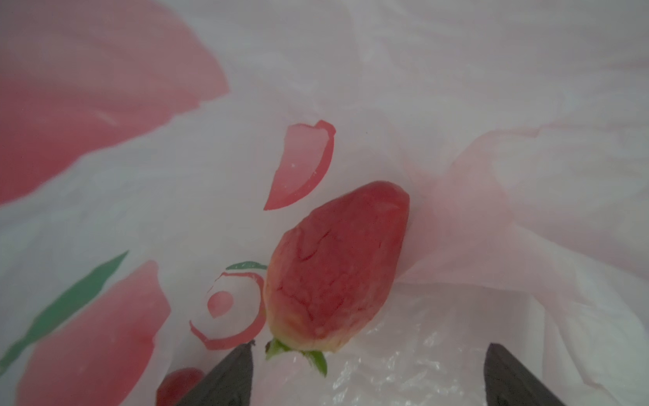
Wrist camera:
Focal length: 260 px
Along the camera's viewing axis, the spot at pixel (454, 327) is 126 millimetres out.
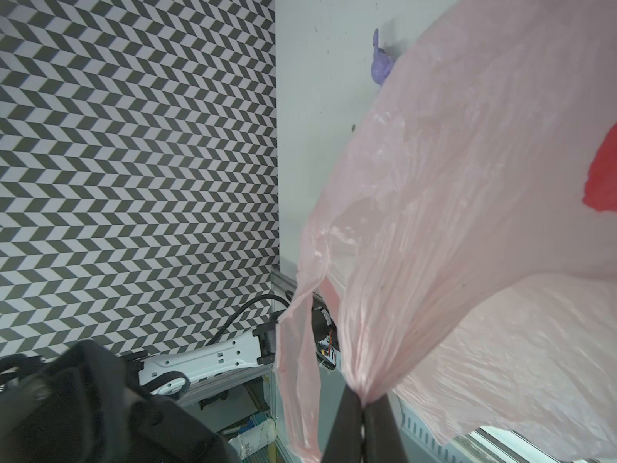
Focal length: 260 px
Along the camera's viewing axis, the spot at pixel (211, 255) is 727 millimetres out.
